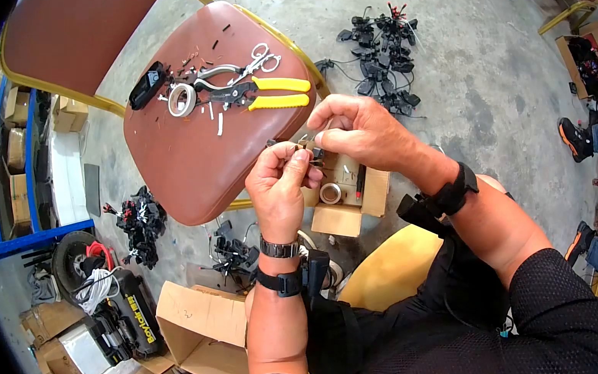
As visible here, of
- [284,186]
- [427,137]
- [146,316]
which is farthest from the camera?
[146,316]

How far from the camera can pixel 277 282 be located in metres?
0.29

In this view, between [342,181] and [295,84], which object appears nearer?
[295,84]

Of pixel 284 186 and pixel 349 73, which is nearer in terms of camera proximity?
pixel 284 186

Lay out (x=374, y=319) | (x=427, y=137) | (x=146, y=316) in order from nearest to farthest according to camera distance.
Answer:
1. (x=374, y=319)
2. (x=427, y=137)
3. (x=146, y=316)

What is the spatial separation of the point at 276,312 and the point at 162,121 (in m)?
0.40

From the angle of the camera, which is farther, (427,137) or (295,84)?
(427,137)

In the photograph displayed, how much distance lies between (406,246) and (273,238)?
37.3cm

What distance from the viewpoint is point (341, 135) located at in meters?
0.25

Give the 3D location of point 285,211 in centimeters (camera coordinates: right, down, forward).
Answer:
(-1.6, 2.8, 27.1)

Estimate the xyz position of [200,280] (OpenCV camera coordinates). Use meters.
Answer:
(-0.462, 0.427, 0.962)

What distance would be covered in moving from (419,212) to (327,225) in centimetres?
42.2

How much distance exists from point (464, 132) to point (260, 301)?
0.81m

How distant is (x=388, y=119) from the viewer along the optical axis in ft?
0.77

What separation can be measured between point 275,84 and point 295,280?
0.924 ft

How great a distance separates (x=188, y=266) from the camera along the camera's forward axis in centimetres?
97.5

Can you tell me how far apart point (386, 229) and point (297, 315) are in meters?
0.54

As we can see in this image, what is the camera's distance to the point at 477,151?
660 mm

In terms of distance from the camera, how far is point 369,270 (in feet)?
1.70

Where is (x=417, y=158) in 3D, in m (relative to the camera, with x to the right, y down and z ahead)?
(0.128, -0.031, 0.232)

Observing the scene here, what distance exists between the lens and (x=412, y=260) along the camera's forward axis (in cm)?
47.7

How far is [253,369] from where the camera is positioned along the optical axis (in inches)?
10.89

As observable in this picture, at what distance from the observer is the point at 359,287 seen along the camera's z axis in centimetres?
50.9
